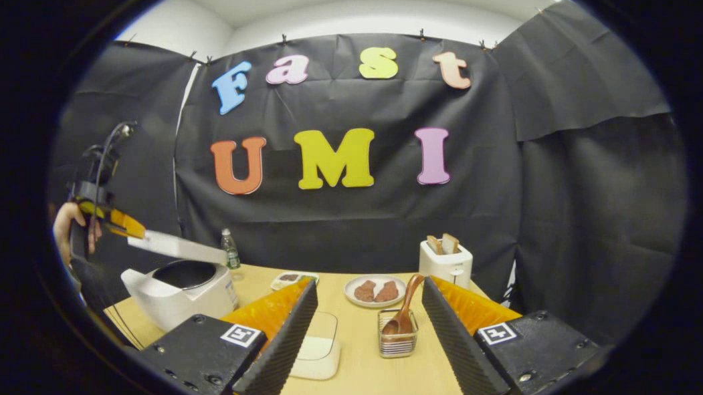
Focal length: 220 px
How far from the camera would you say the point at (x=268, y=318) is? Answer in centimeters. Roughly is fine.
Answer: 9 centimeters.
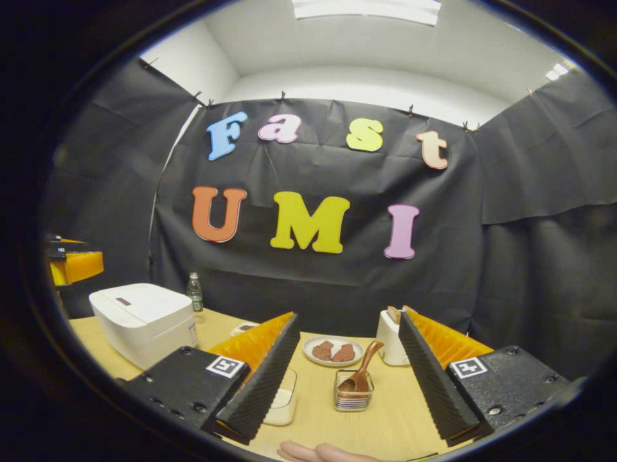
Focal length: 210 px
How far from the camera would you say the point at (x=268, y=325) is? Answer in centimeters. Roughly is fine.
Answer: 12 centimeters.
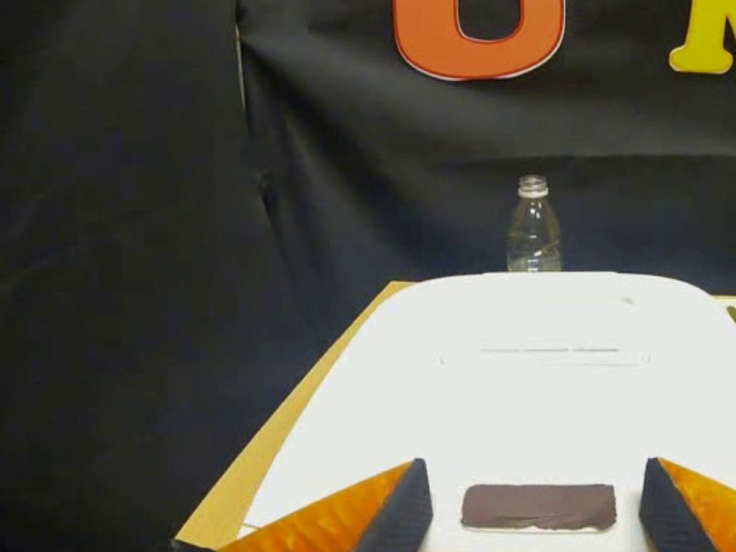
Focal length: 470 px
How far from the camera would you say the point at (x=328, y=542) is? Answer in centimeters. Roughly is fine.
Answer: 10 centimeters.
